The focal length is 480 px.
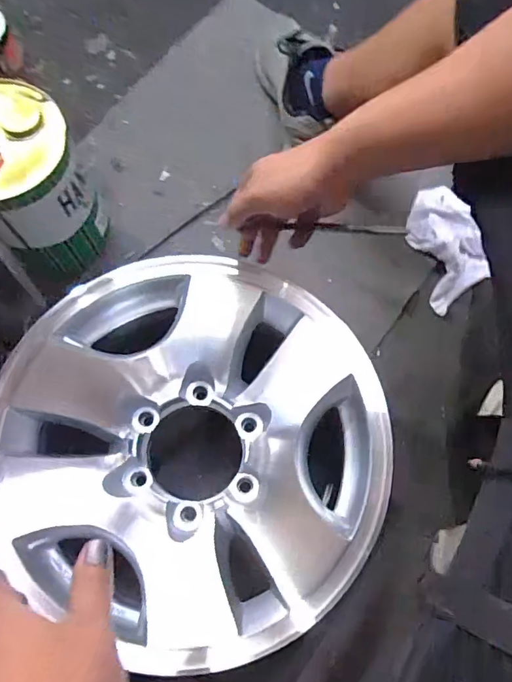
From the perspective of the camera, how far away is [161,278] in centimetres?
54.5

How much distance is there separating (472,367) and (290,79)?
50.2 centimetres

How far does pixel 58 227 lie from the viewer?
670 mm

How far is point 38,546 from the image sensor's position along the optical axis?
1.523ft

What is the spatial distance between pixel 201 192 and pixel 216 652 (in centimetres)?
66.5

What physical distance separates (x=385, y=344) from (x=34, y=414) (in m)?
0.491

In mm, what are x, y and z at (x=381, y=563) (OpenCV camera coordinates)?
(157, 278, 577)

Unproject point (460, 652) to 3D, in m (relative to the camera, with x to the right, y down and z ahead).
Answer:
(0.112, 0.171, 0.248)

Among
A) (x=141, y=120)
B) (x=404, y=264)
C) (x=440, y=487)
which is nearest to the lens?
(x=440, y=487)

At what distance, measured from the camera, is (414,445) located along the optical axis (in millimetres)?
641

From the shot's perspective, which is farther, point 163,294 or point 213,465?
point 213,465

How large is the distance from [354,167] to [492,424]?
423 mm

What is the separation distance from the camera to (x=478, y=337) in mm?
719

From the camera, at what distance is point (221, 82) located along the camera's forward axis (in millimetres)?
908

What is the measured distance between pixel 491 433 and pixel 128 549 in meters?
0.488

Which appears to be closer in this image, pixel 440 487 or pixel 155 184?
pixel 440 487

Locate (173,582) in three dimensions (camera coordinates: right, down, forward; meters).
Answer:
(-0.081, 0.238, 0.456)

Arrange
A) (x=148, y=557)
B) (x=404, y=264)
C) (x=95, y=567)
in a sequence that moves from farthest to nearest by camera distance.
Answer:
(x=404, y=264), (x=148, y=557), (x=95, y=567)

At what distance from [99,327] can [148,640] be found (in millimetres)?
327

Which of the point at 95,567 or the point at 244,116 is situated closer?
the point at 95,567

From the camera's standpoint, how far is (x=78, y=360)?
52.6cm

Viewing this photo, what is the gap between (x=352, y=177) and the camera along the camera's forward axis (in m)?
0.430

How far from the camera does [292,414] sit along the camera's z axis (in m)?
0.543
